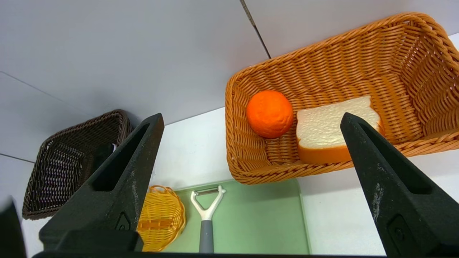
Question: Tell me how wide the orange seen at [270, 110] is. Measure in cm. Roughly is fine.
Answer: 7 cm

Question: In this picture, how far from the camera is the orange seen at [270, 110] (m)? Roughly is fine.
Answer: 0.35 m

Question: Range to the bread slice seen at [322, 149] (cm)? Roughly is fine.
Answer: 27 cm

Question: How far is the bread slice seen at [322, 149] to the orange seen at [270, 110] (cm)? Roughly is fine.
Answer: 11 cm

